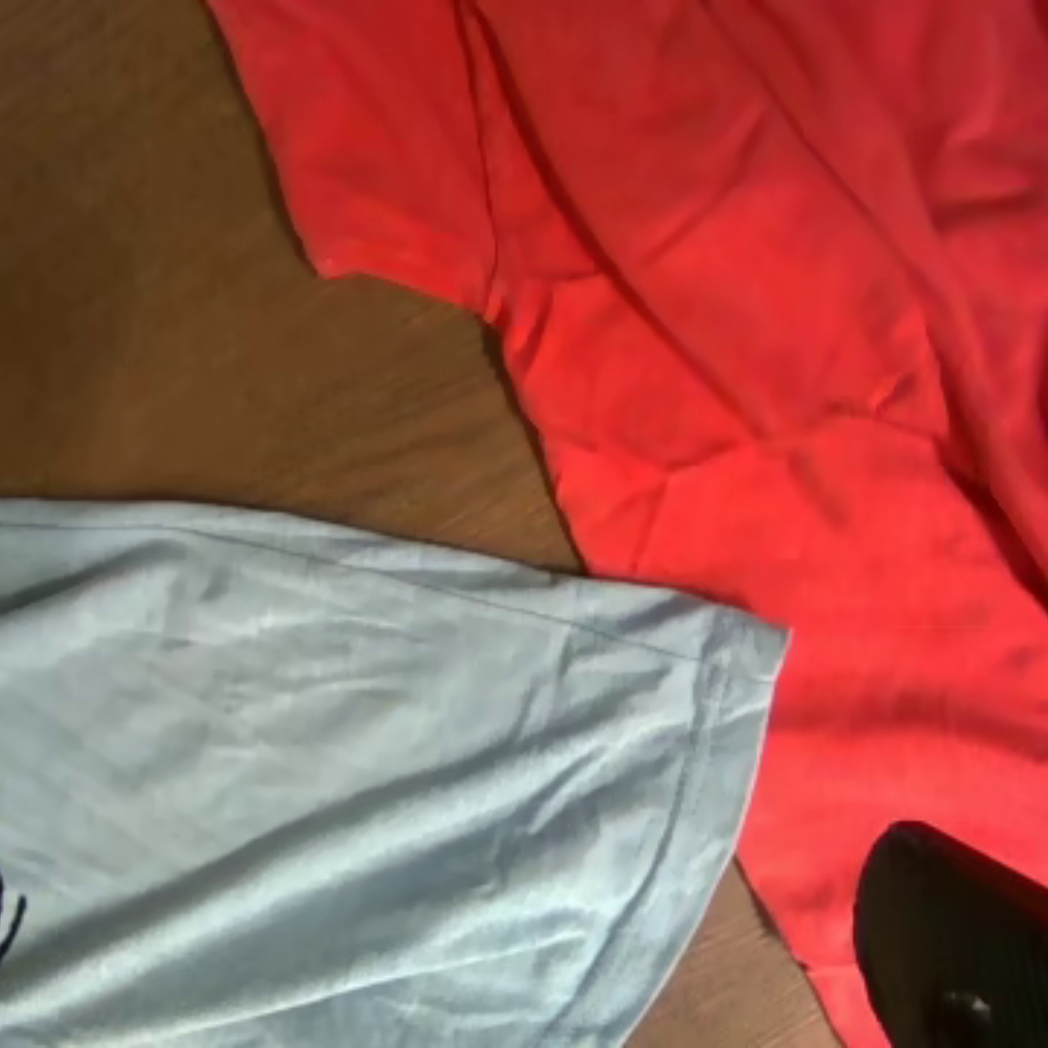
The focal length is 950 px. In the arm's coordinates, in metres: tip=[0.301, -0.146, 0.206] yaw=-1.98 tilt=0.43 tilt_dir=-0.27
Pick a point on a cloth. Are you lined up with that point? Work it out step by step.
Cloth: at (906, 260)
Going straight down, the gripper lands at: (469, 626)
Gap right in the picture ≈ 0.133 m
Gap up in the picture ≈ 0.114 m
Picture right, in the arm's axes = (cos(yaw), sin(yaw)) = (cos(-1.98), sin(-1.98)) = (-0.398, -0.917)
Picture up, in the arm's axes = (-sin(yaw), cos(yaw)) = (0.917, -0.398)
Move = gap right * picture right + gap up * picture up = 0.133 * (-0.398, -0.917) + 0.114 * (0.917, -0.398) = (0.052, -0.167) m
Goal = tip + move = (0.301, -0.146) + (0.052, -0.167) = (0.353, -0.313) m
Distance to move = sqrt(0.052^2 + (-0.167)^2) = 0.175 m
Lined up (within 0.02 m)? 0.175 >= 0.02, so no
